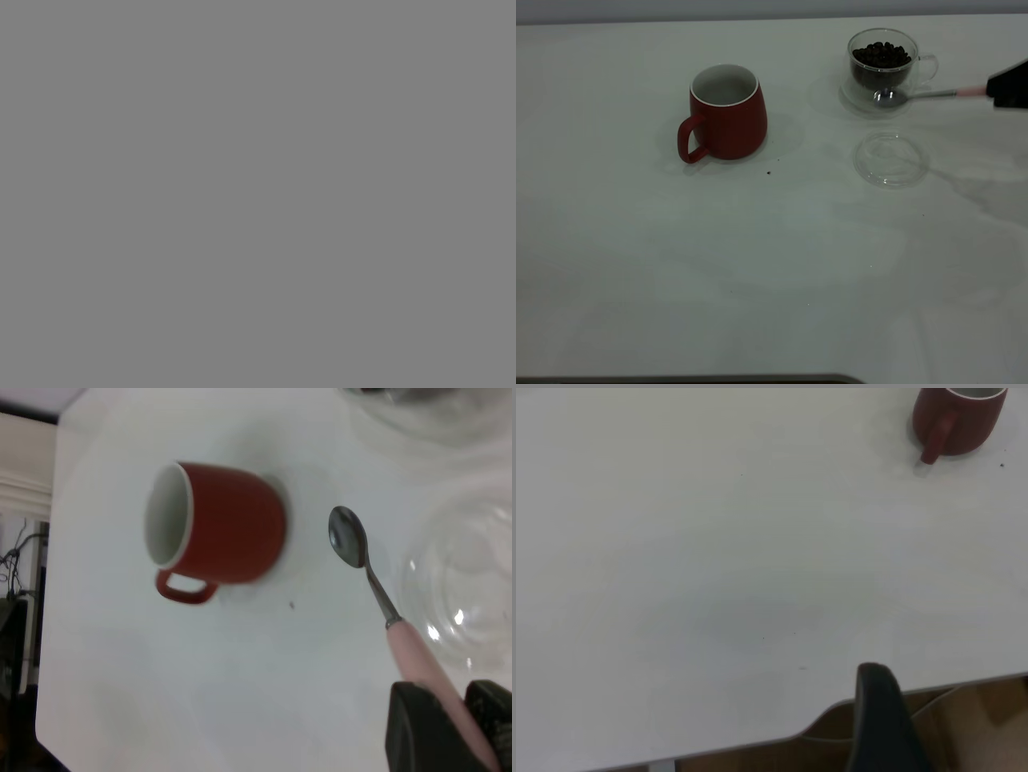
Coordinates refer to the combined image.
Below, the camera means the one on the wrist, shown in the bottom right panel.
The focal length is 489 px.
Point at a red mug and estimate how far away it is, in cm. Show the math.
Pixel: (958, 420)
Edge pixels: (913, 426), (993, 426)
Apparent span = 993 - 913 = 80 px
Actual span: about 8.5 cm
Depth = focal length * actual span / apparent span = 489 * 8.5 / 80 = 52.0 cm
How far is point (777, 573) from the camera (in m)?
0.513
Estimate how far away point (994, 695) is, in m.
1.291
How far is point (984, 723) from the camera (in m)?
1.262
